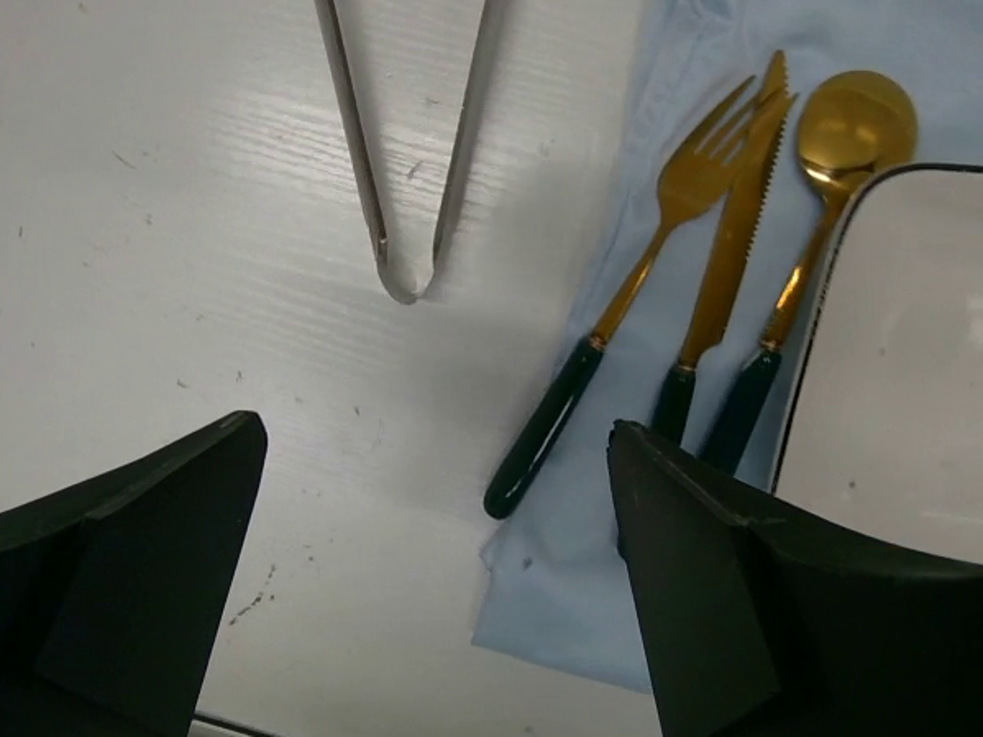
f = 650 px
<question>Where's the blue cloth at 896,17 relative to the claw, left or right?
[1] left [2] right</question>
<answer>2</answer>
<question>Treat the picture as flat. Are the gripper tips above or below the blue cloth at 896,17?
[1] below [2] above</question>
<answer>1</answer>
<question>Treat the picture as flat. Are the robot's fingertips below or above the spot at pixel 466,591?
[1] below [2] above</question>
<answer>2</answer>
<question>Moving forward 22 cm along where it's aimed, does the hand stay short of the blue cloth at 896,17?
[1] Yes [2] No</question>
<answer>2</answer>
